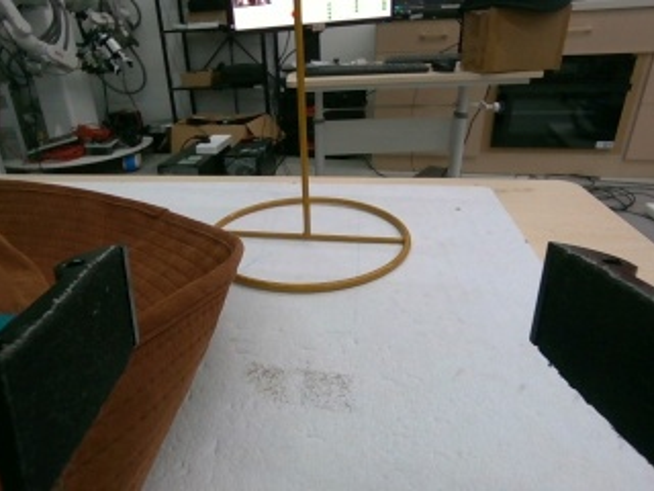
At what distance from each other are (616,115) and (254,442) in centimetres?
279.9

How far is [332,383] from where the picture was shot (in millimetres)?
217

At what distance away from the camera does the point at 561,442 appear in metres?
0.189

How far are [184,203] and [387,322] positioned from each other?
26.2 cm

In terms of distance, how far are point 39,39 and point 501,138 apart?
2651mm

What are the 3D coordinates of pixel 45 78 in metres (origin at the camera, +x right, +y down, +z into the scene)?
(-1.770, -1.052, 2.628)

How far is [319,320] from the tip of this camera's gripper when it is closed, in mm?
156

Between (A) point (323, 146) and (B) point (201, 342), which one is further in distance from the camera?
(A) point (323, 146)

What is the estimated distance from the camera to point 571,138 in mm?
2491

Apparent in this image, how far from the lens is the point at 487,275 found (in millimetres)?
312

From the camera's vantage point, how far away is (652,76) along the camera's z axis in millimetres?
2314

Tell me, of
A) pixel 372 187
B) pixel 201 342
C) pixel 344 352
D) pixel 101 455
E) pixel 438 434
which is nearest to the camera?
pixel 101 455

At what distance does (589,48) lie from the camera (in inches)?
90.51

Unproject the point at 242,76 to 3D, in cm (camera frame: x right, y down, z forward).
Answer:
(-59.4, -117.4, 304.4)

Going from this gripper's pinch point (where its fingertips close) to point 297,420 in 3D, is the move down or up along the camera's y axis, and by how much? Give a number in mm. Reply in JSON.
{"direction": "down", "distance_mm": 71}

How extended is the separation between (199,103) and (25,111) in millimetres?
1166

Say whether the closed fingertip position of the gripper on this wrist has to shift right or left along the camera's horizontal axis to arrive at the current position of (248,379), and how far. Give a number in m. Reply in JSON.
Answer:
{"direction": "left", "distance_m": 0.038}

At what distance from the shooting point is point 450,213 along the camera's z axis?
0.410 meters

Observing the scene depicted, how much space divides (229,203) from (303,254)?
134 mm

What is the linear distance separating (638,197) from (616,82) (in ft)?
1.943

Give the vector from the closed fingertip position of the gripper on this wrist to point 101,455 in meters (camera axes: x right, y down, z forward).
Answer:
(-0.063, 0.054, 0.009)

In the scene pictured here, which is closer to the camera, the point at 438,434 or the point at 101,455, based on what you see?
the point at 101,455

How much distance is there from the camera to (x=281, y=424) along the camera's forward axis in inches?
7.61

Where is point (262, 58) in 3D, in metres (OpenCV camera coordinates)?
(-0.436, -1.255, 2.945)

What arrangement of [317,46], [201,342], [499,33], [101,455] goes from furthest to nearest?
[317,46] > [499,33] > [201,342] > [101,455]

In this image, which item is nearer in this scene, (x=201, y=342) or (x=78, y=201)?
(x=201, y=342)

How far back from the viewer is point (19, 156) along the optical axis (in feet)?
8.951
